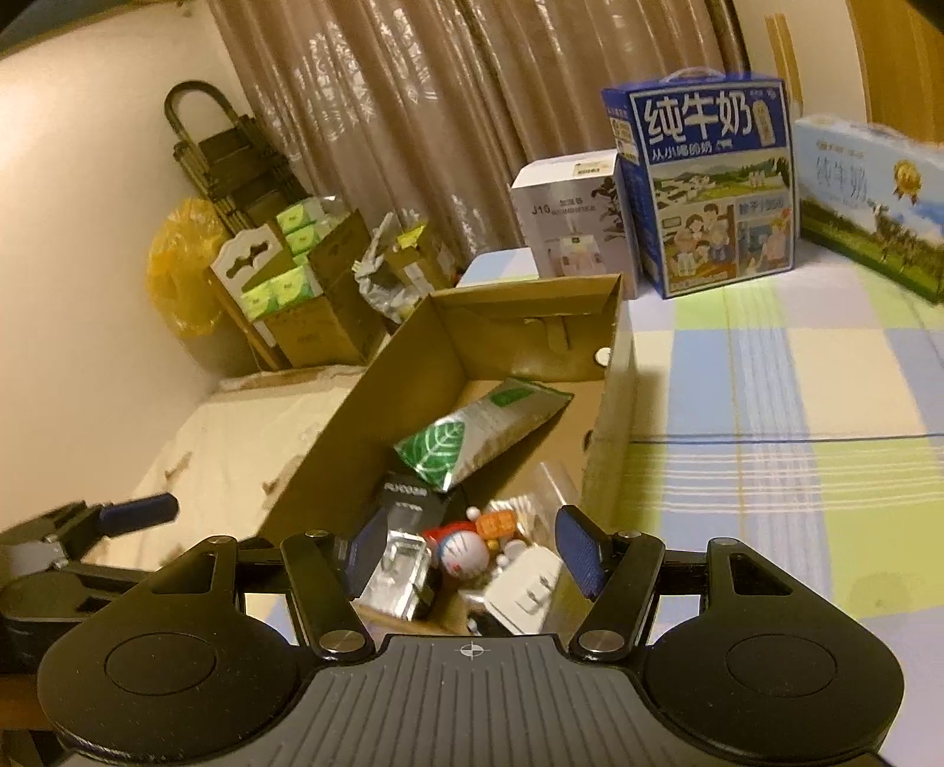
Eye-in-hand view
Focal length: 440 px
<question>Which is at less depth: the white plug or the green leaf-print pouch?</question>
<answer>the white plug</answer>
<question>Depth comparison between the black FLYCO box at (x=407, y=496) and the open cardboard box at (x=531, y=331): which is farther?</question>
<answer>the open cardboard box</answer>
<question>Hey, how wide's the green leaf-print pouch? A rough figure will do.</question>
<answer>6 centimetres</answer>
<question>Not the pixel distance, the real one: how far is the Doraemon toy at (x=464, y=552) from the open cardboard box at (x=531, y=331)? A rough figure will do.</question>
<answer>25 centimetres</answer>
